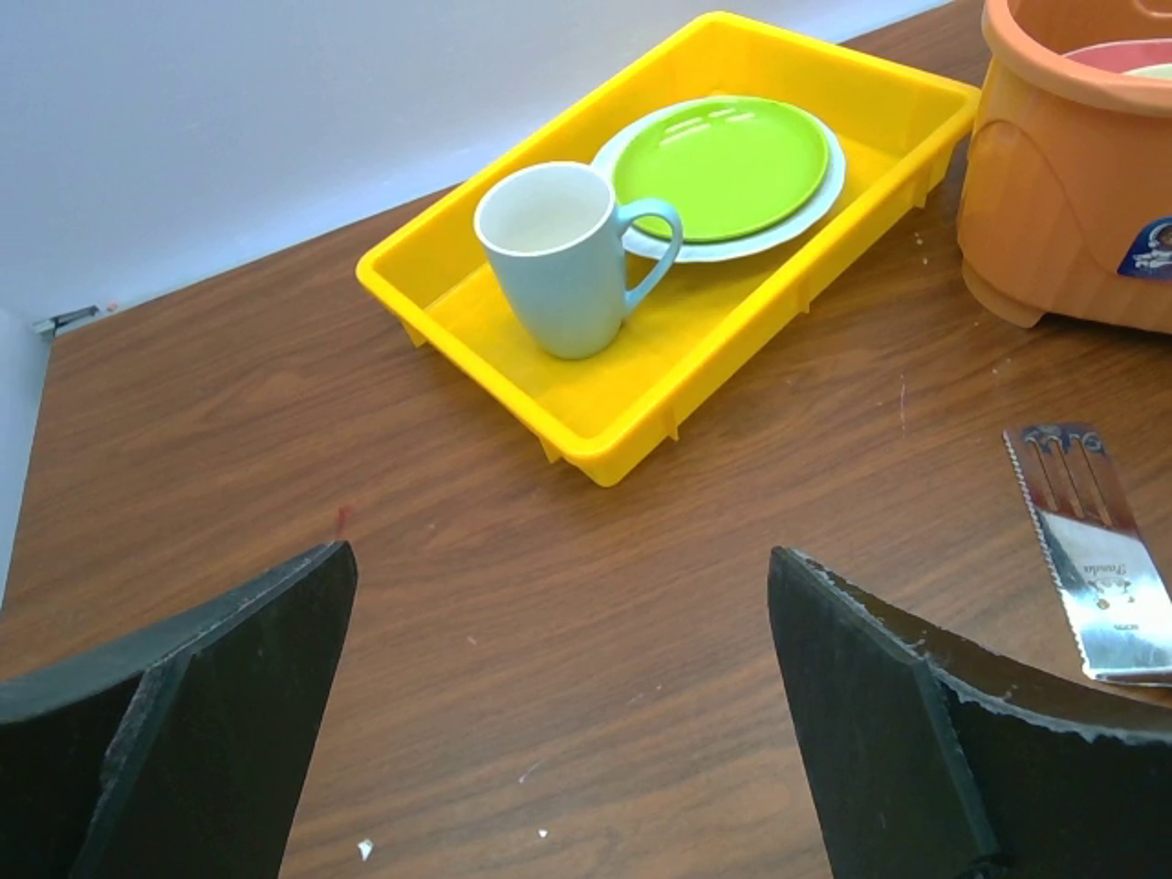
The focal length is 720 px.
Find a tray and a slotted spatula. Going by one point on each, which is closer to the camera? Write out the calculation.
Tray: at (709, 63), depth ≈ 58.6 cm
Slotted spatula: at (1105, 572), depth ≈ 34.4 cm
Comparison: 34.4 < 58.6
Answer: slotted spatula
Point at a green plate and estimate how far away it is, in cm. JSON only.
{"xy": [738, 163], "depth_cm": 49.9}
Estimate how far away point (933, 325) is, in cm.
44.2
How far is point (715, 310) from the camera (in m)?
0.478
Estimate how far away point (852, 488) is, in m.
0.393
